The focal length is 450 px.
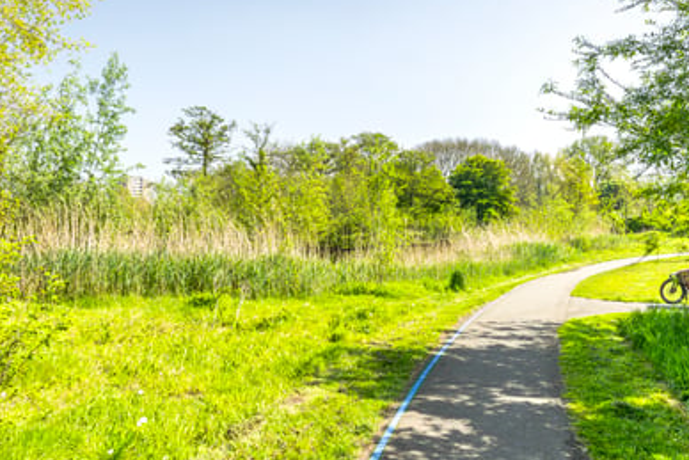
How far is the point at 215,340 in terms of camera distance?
8235mm

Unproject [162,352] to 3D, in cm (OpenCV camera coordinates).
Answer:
(-297, 202, 739)

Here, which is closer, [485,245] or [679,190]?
[679,190]

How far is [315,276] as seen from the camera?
14.2 meters

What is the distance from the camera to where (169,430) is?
15.9 ft

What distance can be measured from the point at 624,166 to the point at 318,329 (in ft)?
22.5

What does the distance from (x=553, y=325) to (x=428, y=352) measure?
4.31 meters

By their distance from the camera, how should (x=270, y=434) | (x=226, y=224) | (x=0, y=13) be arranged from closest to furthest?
(x=270, y=434)
(x=0, y=13)
(x=226, y=224)

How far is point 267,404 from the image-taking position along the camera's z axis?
580cm

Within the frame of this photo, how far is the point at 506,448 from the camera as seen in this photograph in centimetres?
484

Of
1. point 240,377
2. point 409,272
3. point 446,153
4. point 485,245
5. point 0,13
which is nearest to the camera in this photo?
point 240,377

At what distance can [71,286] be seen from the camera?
39.6 feet

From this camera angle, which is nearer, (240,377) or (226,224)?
(240,377)

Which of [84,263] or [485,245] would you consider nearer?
[84,263]

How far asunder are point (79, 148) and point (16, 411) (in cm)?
1592

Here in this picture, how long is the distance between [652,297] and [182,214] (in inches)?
617

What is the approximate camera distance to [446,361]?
8.08m

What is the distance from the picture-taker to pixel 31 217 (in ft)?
44.3

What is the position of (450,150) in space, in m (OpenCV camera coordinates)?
(12.88, -9.57, 53.83)

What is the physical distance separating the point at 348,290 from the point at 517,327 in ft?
17.0

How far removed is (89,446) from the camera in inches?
172

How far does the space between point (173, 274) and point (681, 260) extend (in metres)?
25.7

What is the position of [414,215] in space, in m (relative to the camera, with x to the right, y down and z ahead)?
(5.08, -0.96, 31.89)
